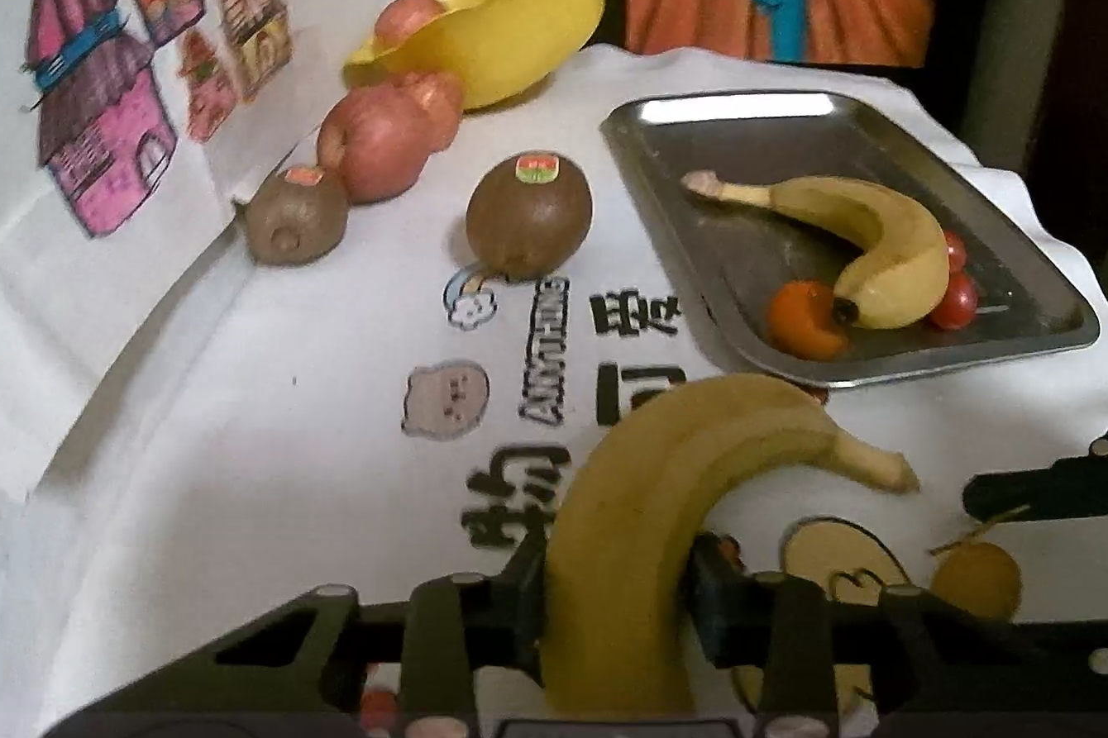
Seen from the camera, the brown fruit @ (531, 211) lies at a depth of 0.244m.
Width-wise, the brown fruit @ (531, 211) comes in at 0.059m.
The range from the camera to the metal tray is 0.389m.
